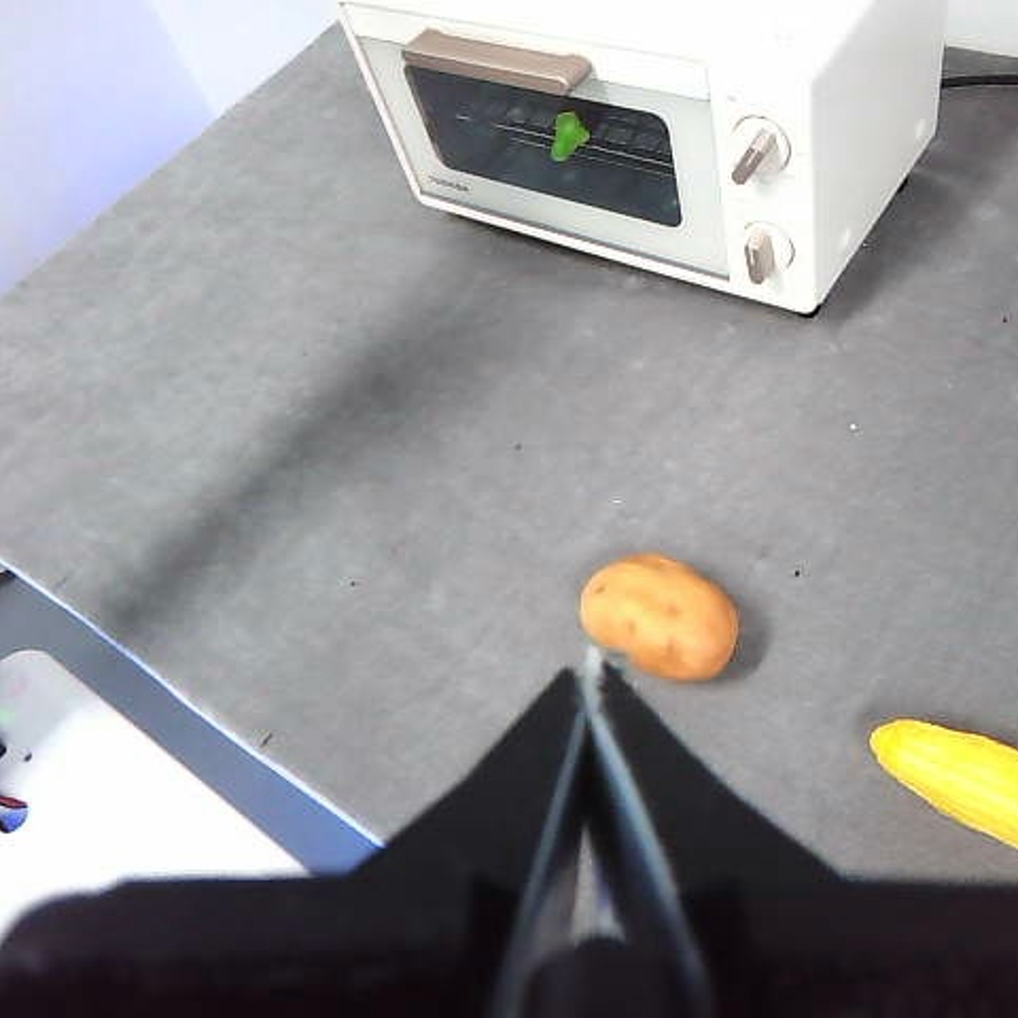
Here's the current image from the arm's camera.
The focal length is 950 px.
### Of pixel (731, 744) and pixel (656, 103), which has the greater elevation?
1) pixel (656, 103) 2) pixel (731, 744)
1

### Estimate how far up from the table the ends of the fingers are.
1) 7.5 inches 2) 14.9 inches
2

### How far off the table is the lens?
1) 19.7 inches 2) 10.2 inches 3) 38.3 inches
1

